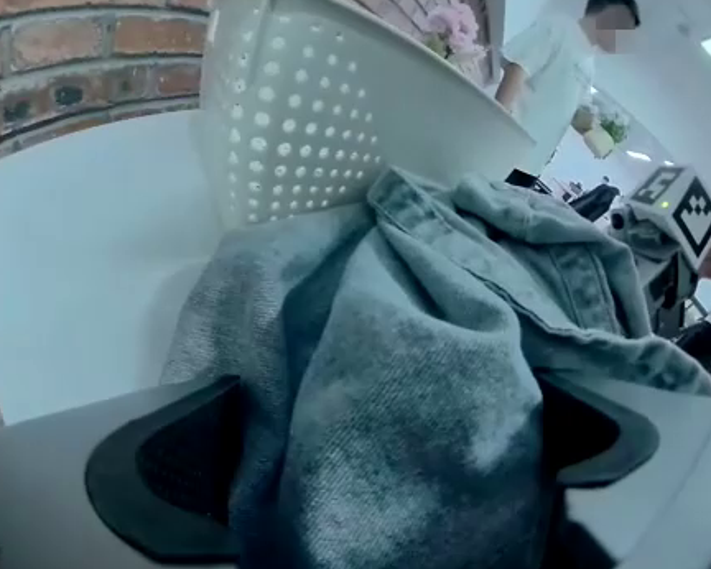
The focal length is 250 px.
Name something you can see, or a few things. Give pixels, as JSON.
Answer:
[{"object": "basket", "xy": [290, 94]}, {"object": "denim", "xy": [413, 375]}]

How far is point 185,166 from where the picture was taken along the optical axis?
0.186 metres

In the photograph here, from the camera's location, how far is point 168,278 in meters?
0.124

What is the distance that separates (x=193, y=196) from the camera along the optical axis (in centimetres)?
16.7

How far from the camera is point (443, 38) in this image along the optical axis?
30.0cm
